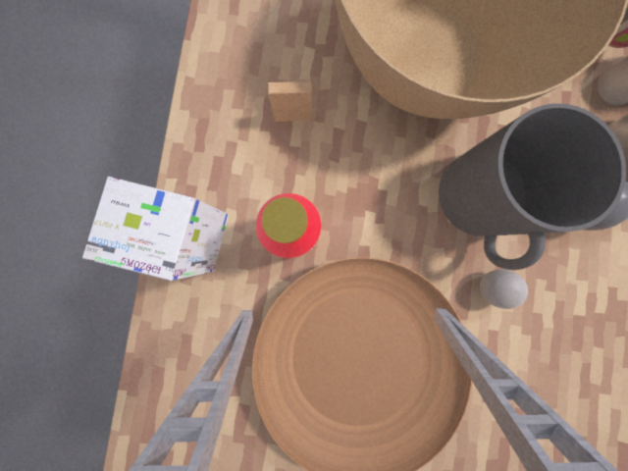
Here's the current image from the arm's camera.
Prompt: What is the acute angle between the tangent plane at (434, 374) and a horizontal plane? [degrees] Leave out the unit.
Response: 24

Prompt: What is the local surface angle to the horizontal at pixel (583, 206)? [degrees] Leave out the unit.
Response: 89

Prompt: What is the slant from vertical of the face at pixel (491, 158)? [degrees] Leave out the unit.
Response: 1

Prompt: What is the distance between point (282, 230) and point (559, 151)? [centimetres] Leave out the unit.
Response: 26.6

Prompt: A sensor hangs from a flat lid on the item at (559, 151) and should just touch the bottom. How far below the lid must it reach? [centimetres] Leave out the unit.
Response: 8.6

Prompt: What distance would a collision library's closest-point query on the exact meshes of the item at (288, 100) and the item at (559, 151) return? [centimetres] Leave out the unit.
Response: 15.8

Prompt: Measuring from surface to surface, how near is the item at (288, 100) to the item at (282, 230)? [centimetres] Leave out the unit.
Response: 9.9

